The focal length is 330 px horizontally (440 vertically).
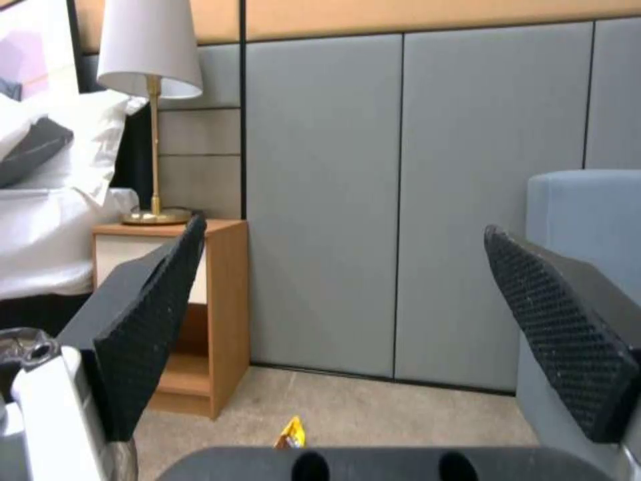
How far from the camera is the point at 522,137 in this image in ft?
3.24

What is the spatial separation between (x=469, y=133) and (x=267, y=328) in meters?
0.85

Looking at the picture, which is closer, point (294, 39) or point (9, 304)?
point (9, 304)

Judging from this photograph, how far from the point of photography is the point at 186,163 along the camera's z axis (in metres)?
1.19

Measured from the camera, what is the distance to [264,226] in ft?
3.82

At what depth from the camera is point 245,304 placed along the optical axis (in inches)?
45.58

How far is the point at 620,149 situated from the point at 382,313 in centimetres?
79.8

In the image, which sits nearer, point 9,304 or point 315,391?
point 9,304

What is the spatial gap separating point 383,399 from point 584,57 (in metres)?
0.98

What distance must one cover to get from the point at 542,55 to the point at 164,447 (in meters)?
1.34

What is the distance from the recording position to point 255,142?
3.731 feet

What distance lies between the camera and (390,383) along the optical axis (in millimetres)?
1136

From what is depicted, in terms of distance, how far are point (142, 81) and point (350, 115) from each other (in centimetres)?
67.7

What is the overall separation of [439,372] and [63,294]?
1.17 meters

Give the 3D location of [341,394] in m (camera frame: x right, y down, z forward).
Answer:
(0.064, 0.380, 1.069)

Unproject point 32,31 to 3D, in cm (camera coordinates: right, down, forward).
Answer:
(-105.4, -57.2, 116.8)

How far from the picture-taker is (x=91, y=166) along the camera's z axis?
101.7 cm

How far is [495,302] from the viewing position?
104.8cm

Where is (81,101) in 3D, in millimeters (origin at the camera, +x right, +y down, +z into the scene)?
(-813, -352, 1082)

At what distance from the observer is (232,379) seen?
1.06 m
